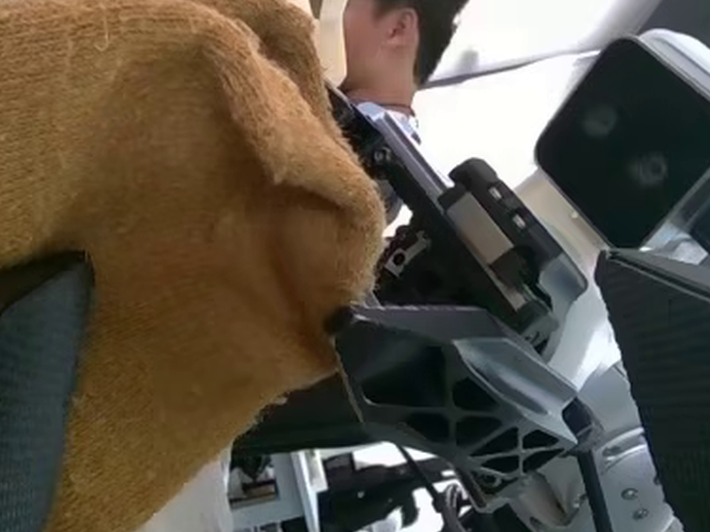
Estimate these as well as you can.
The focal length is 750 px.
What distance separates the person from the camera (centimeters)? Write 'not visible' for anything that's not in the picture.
92.7
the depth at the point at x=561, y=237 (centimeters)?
19.7
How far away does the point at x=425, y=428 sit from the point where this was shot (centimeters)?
13.1
